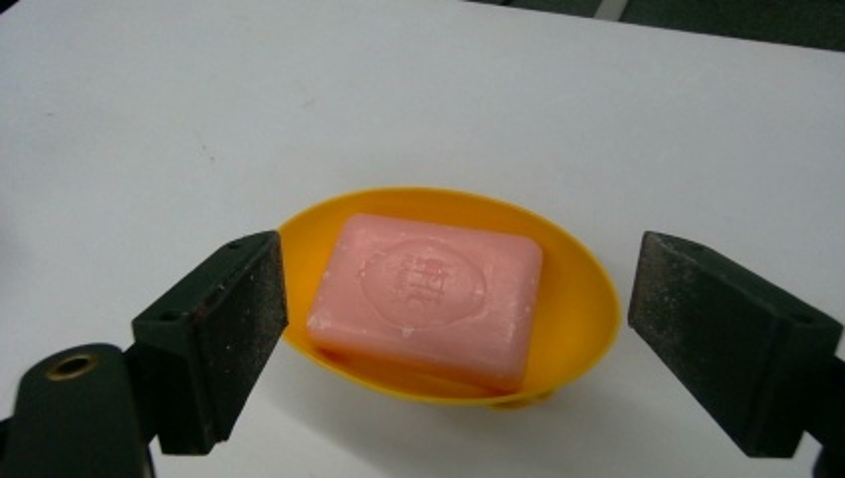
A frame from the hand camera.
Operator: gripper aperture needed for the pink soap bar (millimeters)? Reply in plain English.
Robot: The real width of the pink soap bar is roughly 50 millimeters.
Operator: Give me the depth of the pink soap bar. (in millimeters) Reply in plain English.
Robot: From where the picture was taken, the pink soap bar is about 145 millimeters away.
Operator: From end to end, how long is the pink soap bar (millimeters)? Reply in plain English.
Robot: The estimate for the length of the pink soap bar is 72 millimeters.
